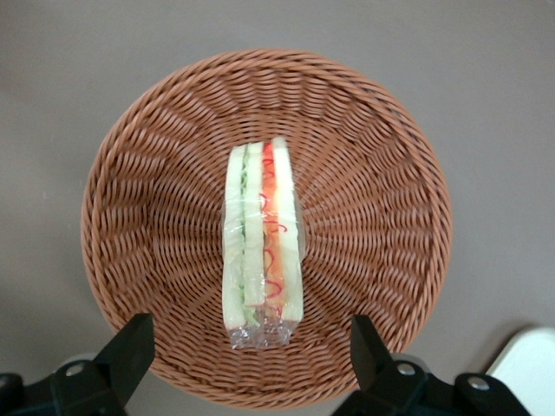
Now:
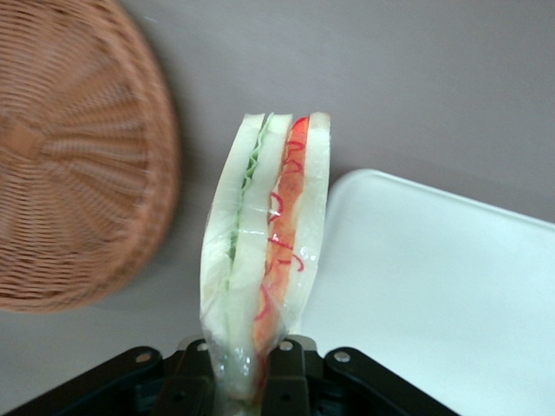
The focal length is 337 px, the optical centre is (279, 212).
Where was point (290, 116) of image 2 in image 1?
moved
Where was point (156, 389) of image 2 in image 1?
on the gripper
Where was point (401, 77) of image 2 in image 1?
out of view
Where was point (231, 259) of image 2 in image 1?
moved
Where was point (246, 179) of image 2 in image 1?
moved
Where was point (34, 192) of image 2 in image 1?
hidden
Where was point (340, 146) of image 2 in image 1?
[527, 300]
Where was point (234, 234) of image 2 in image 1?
moved
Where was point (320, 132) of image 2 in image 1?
moved
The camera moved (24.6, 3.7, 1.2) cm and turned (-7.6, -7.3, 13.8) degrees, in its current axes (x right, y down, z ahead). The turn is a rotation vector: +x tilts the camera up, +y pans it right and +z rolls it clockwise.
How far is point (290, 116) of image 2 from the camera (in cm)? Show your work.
Match in image 1: it moved, so can't triangulate
Estimated depth ≈ 17.0 cm
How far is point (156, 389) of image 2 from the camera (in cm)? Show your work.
Match in image 1: it moves with the camera, so can't triangulate
Estimated depth ≈ 10.5 cm
